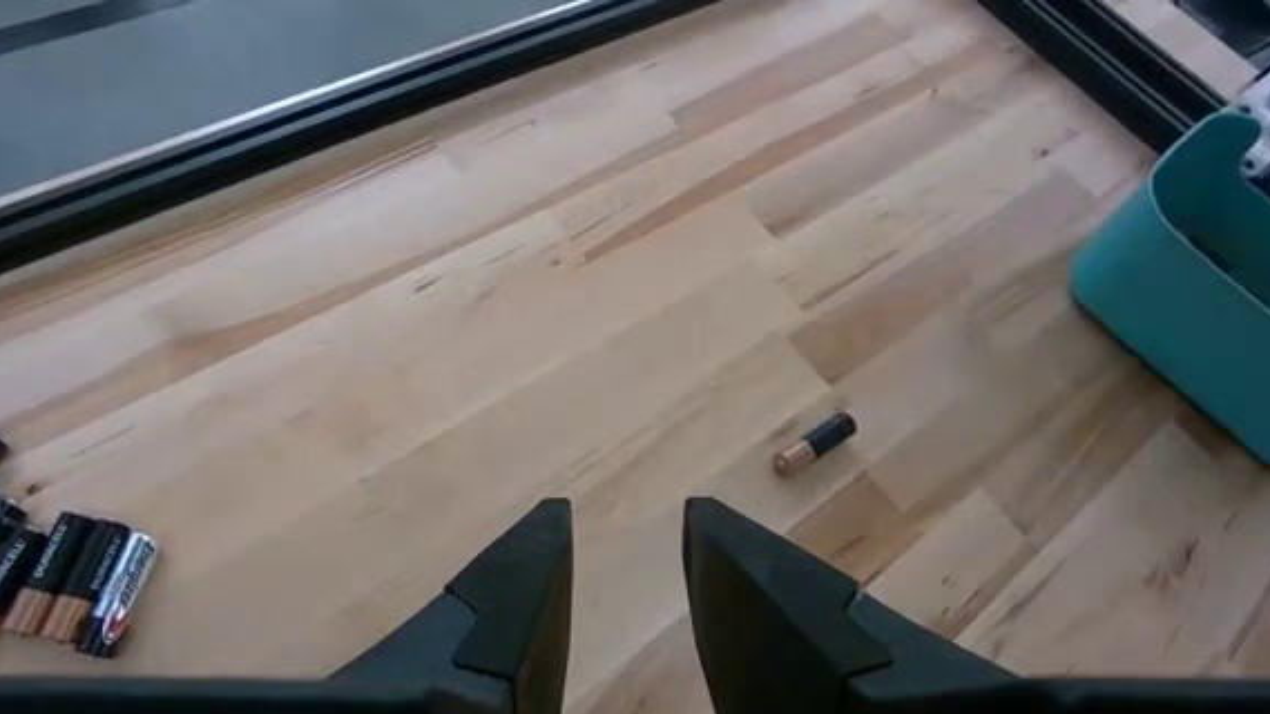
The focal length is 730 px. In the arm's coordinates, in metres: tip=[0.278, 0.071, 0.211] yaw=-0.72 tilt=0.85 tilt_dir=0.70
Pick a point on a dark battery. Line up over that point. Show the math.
Dark battery: pixel (72, 525)
Going straight down, the gripper lands at: (510, 696)
Error right in the image: about -0.181 m
Error up in the image: about 0.058 m
Image right, in the arm's axes = (cos(yaw), sin(yaw)) = (cos(-0.72), sin(-0.72)) = (0.752, -0.659)
Image up, in the arm's axes = (-sin(yaw), cos(yaw)) = (0.659, 0.752)
Move = error right * image right + error up * image up = -0.181 * (0.752, -0.659) + 0.058 * (0.659, 0.752) = (-0.098, 0.163) m
Goal = tip + move = (0.278, 0.071) + (-0.098, 0.163) = (0.180, 0.234) m
Length of the move = sqrt((-0.098)^2 + 0.163^2) = 0.190 m
Lined up already (within 0.02 m)? 0.190 >= 0.02, so no
